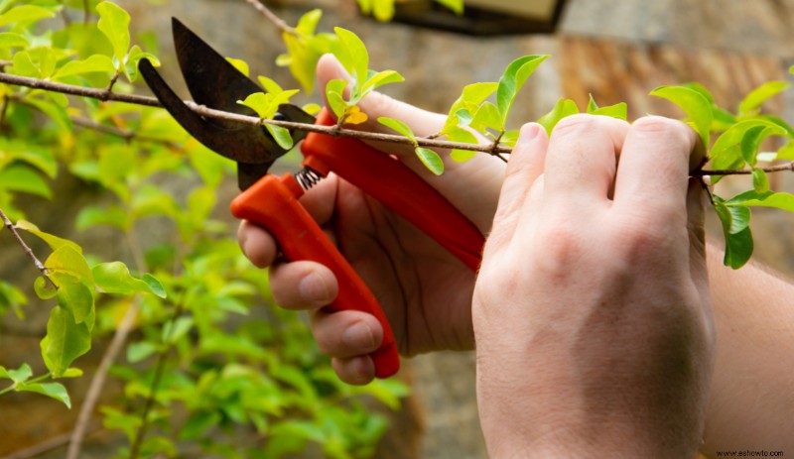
Tell me which of the red plastic grip at (313, 248) and the green leaf at (742, 133) is more distant from the lens.
The red plastic grip.
Please tell me the depth of the curved metal blade at (221, 79) as seen from the camera. Report lengths in centimetres. No need to be exact. Spell it out.
Fifty-four centimetres.
Assess if the pruning shears is at a larger distance from the camera than point (530, 332).
Yes.
Could you check which is nearer to the camera, point (522, 158) or point (373, 363)?
Point (522, 158).
Tell me the distance from the viewpoint to point (198, 208). Report lengths in centimetres. No need to be exact. Spell it out.
Seventy-four centimetres.
